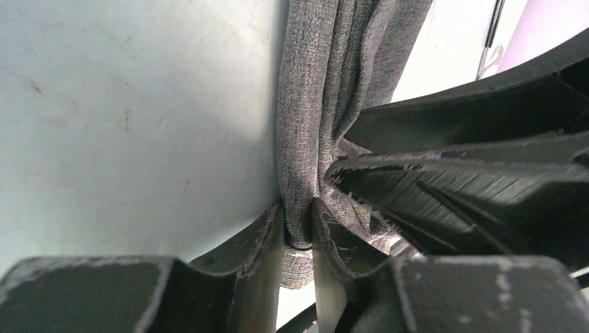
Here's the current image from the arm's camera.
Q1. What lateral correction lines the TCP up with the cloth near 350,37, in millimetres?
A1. 24 millimetres right.

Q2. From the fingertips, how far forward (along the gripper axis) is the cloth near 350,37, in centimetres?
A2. Around 3.7 centimetres forward.

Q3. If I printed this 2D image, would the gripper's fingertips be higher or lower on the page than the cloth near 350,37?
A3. The gripper's fingertips are lower in the 2D image.

